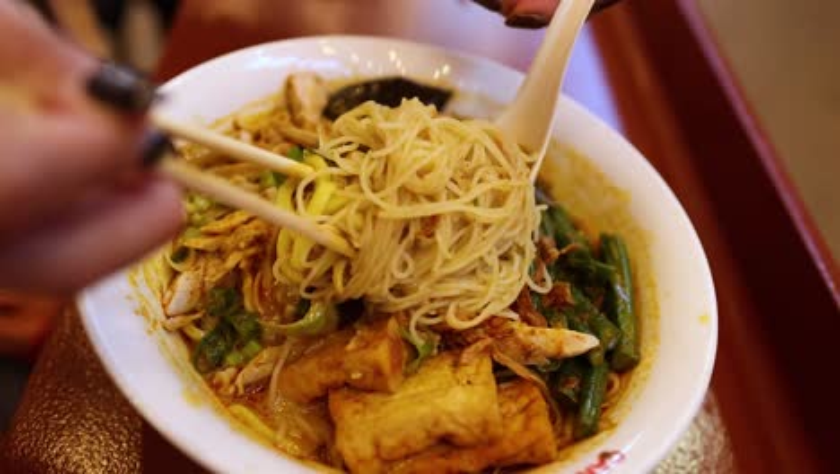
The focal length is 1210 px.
**How far is the tofu chunk located at (349, 363) from the green bean located at (621, 304)?
A: 118 millimeters B: 63 millimeters C: 33 millimeters D: 18 millimeters**
A: 118 millimeters

**Find which of the wooden chopstick located at (250, 203) and the chicken piece located at (530, 342) lies farther from the camera.
A: the chicken piece B: the wooden chopstick**
A: the chicken piece

**Is the spot at (282, 137) in front of the spot at (440, 167), as seen from the camera?
A: Yes B: No**
B: No

**What's the distance to the tofu chunk located at (349, 363) from the camera position?
A: 658 millimeters B: 408 millimeters**
B: 408 millimeters

**is the green bean located at (621, 304) further away than 200 millimeters from cam
A: Yes B: No**
A: Yes

